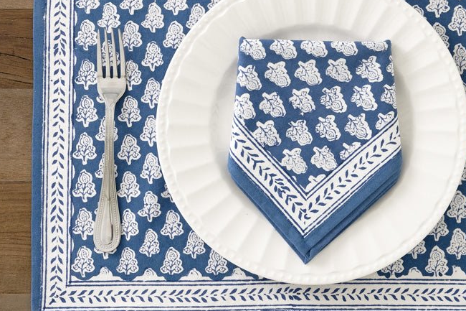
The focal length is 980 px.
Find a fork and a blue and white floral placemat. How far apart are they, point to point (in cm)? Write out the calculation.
Fork: pixel (107, 187), depth ≈ 86.1 cm
Blue and white floral placemat: pixel (153, 36), depth ≈ 87.3 cm
Offset in the image plane ≈ 13.7 cm
Depth offset = 87.3 - 86.1 = 1.2 cm
Total distance = √(offset in the image plane² + depth offset²) = √(13.7² + 1.2²) = 13.8 cm
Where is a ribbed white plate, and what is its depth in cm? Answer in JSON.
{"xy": [213, 118], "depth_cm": 85.1}
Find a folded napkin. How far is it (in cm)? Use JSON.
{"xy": [313, 135], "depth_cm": 83.8}
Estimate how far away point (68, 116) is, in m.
0.872
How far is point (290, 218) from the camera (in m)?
0.829
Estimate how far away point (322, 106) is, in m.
0.840
